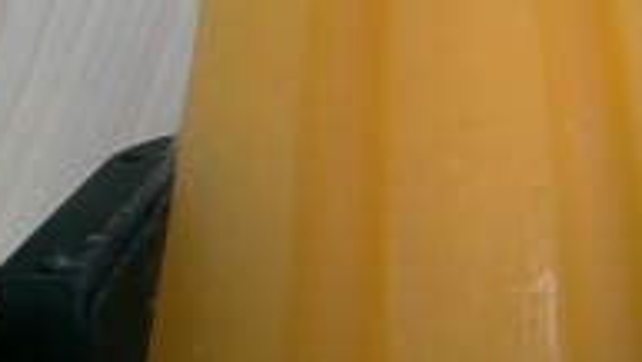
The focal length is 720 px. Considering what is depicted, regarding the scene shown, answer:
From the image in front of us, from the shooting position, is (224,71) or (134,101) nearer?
(224,71)

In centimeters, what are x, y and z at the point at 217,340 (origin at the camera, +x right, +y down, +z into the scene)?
(-1.0, 1.6, 7.7)

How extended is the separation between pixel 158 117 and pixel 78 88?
28mm

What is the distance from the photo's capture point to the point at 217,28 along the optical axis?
3.48 inches

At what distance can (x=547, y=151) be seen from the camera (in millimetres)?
79

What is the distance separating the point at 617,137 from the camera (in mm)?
79

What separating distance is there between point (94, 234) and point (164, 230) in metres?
0.01

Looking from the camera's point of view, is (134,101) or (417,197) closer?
(417,197)

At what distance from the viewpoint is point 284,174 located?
0.08 metres

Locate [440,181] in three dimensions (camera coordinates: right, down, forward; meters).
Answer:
(0.013, 0.000, 0.079)

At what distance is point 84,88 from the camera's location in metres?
0.22

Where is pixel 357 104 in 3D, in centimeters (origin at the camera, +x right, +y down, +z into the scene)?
(0.4, -0.9, 8.3)

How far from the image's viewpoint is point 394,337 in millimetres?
75

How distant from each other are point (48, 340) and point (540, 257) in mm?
48

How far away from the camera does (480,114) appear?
8.1cm

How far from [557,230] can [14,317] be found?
2.11 inches

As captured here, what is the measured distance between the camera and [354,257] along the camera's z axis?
78 mm

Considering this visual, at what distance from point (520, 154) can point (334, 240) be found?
0.075ft

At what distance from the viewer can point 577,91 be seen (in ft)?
0.27

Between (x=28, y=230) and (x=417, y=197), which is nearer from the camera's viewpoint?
(x=417, y=197)
